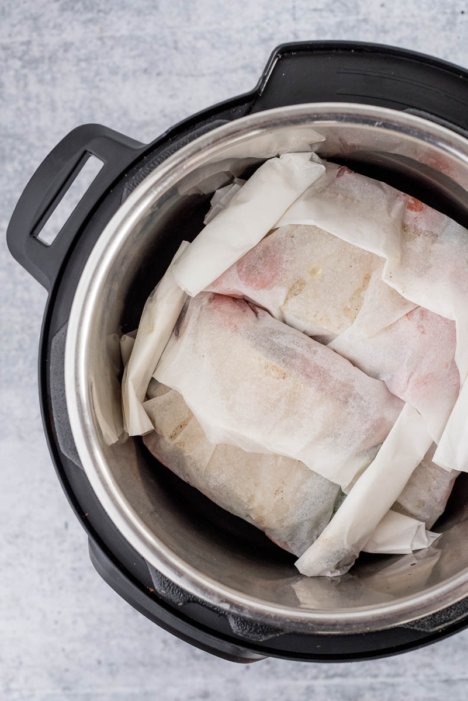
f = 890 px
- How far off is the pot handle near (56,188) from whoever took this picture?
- 42.6 centimeters.
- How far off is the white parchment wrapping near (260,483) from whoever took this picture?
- 46.0 centimeters.
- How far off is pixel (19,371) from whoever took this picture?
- 55.5 centimeters.
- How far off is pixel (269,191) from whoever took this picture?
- 43.6 centimeters.
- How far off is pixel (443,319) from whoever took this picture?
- 44.4 centimeters.
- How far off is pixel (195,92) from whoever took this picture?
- 54.1 centimeters.
